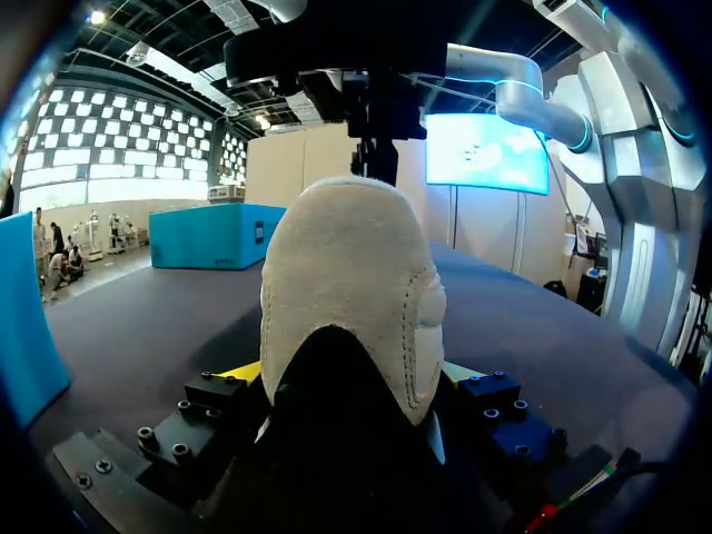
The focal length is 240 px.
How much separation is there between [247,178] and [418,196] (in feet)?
6.589

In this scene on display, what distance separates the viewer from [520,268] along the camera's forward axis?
217.3 centimetres

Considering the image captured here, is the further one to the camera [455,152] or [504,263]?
[504,263]

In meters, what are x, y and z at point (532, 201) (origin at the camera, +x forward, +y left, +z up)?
(1.979, -1.989, 0.788)

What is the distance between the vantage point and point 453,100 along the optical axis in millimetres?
4049

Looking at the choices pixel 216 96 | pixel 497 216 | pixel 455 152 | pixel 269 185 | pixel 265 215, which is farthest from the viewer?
pixel 216 96

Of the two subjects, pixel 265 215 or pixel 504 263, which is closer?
pixel 265 215

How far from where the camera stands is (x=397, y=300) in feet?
0.268

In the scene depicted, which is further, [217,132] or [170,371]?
[217,132]

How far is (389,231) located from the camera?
0.083m

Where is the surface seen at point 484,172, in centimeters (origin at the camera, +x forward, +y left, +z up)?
(150.5, -101.3, 77.3)

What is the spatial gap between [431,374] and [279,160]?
277.5cm

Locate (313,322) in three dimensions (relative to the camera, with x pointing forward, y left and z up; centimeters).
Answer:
(8.0, 1.4, -1.7)

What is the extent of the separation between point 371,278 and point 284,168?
2697mm

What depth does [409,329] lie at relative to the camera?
0.266 ft

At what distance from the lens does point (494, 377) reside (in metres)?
0.077

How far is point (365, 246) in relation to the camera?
3.26 inches

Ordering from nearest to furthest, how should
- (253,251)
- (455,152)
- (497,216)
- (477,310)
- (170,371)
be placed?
(170,371) → (477,310) → (253,251) → (455,152) → (497,216)

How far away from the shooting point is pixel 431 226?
2.200 m

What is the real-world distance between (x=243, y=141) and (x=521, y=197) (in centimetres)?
792.5

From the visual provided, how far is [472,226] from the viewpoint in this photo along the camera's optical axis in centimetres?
213.4

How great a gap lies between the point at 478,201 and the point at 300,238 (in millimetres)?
2463

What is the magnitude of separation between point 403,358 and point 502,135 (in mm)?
2029
